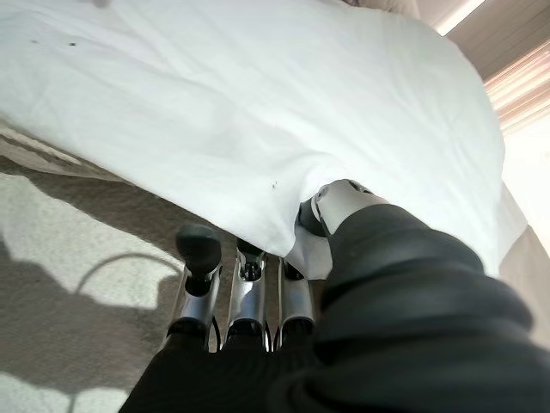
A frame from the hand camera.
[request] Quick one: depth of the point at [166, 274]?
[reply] 24.1 cm.
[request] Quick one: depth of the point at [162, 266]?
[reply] 24.2 cm.
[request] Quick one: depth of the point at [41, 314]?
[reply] 20.9 cm.
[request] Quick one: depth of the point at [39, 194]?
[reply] 22.8 cm.
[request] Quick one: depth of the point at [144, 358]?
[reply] 21.6 cm.
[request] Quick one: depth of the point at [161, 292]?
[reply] 23.4 cm.
